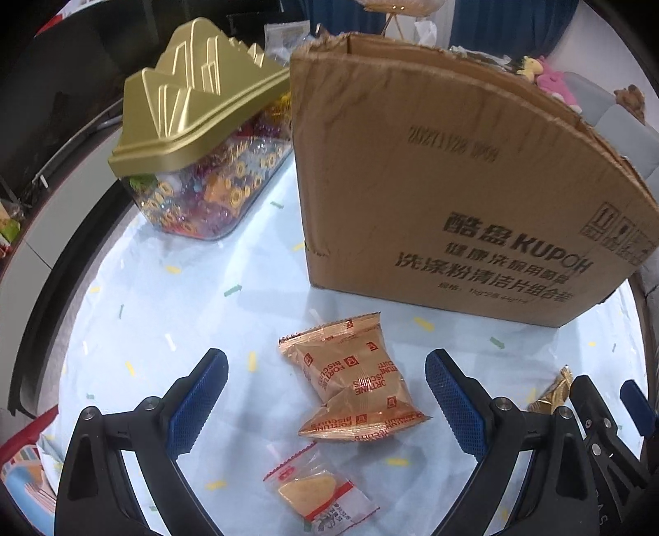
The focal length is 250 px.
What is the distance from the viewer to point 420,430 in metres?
0.131

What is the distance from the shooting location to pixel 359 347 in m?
0.134

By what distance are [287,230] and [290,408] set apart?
0.467 feet

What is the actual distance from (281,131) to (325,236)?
191 millimetres

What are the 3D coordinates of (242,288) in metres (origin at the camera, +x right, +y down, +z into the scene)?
(-0.064, 0.006, 0.186)

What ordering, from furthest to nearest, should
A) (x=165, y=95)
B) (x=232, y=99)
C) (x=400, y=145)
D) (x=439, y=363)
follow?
1. (x=232, y=99)
2. (x=165, y=95)
3. (x=439, y=363)
4. (x=400, y=145)

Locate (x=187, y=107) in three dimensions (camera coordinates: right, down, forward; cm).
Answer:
(-9.8, -12.1, 12.7)

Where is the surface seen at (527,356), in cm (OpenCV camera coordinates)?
(16.1, 6.1, 14.9)

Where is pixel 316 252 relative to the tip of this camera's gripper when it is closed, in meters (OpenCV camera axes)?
(-0.006, -0.051, 0.013)

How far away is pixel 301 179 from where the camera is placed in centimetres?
10.1

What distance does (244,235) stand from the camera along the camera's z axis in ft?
0.700

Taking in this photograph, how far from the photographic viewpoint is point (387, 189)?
0.309 feet

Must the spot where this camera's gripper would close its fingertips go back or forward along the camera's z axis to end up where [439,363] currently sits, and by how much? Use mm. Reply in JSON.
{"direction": "back", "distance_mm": 34}

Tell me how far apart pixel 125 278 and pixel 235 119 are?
0.181m

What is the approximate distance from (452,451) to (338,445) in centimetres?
7.5

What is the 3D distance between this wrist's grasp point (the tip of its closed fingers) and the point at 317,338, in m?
0.020

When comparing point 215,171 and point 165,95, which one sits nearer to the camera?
point 165,95

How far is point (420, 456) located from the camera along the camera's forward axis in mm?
122

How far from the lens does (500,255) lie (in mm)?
107

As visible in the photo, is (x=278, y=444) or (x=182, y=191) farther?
(x=182, y=191)

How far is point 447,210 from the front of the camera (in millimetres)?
95

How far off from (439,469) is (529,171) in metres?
0.168

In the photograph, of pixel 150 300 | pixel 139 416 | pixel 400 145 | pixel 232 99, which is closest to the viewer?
pixel 139 416

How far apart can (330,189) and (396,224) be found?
34 mm

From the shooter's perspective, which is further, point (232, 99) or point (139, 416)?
point (232, 99)

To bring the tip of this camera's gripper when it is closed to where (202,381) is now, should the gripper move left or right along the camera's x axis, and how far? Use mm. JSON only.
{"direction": "left", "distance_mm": 47}

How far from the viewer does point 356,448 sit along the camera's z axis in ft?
0.419
